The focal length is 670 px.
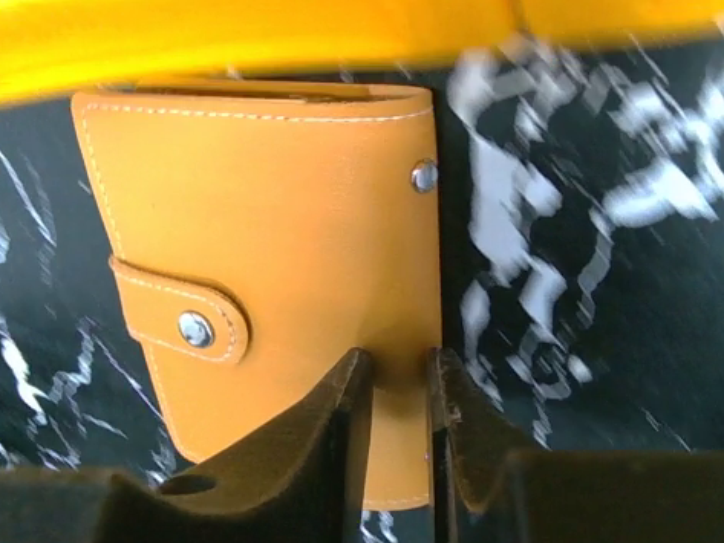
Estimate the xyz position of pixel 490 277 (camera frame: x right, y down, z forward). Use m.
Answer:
(0.029, 0.001, 0.146)

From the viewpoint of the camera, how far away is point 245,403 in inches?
6.72

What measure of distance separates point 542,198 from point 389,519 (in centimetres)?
11.4

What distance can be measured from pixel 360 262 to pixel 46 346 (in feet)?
0.45

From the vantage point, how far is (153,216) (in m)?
0.15

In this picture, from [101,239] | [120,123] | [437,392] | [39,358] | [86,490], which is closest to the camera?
[86,490]

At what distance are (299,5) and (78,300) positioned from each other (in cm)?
14.6

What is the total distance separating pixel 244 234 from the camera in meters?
0.15

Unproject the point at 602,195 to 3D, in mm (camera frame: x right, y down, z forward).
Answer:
(47, -15, 127)

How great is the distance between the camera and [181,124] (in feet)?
0.46

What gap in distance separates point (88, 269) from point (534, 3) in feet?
0.52

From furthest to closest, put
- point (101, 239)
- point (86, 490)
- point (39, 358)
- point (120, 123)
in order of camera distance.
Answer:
point (39, 358), point (101, 239), point (120, 123), point (86, 490)

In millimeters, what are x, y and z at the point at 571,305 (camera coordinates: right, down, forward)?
(46, 7, 140)

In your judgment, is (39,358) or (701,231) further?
(39,358)

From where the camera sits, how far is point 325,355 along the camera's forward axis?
0.503 ft

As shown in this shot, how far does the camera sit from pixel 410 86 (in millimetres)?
130

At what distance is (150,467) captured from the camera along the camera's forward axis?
236 millimetres

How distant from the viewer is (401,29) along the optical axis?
9.2cm

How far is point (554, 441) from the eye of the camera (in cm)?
15.9

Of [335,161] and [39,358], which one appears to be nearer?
[335,161]

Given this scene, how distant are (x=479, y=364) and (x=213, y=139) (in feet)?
0.26

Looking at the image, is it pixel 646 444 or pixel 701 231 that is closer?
pixel 701 231

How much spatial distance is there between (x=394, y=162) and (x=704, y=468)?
0.10 m
